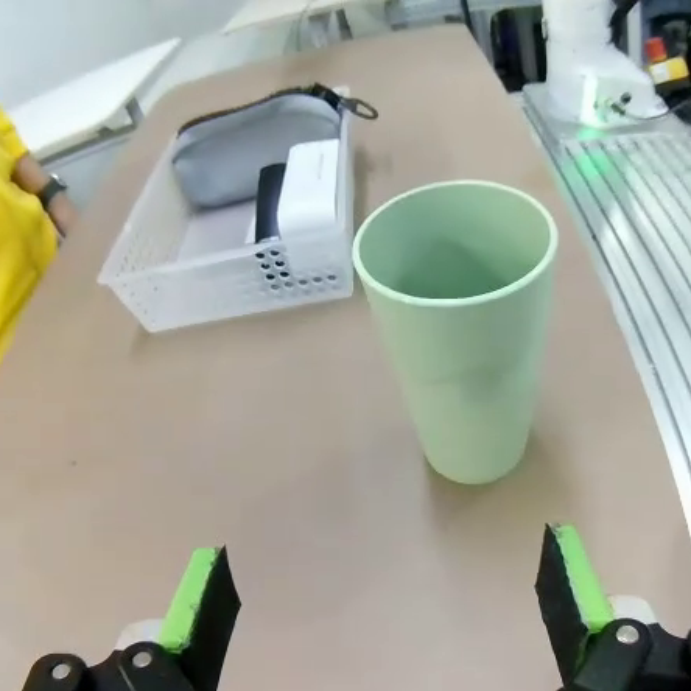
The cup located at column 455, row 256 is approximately 77 mm in width.
